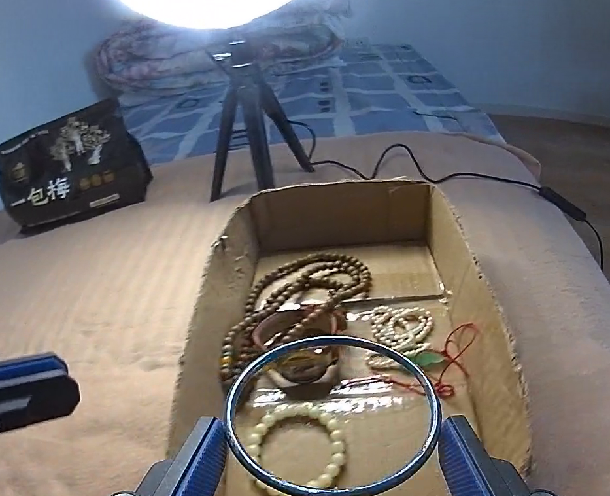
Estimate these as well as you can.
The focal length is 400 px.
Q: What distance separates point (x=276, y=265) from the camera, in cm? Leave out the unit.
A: 35.3
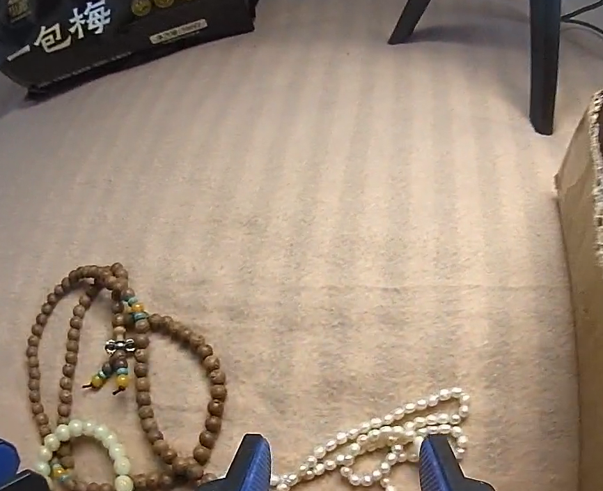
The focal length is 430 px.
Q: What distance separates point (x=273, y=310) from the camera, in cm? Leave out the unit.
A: 17.6
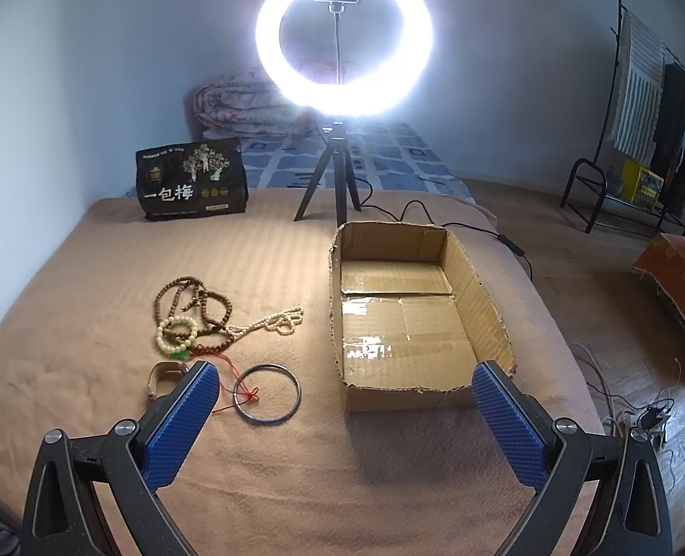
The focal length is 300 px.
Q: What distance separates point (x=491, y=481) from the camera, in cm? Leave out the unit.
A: 20.7
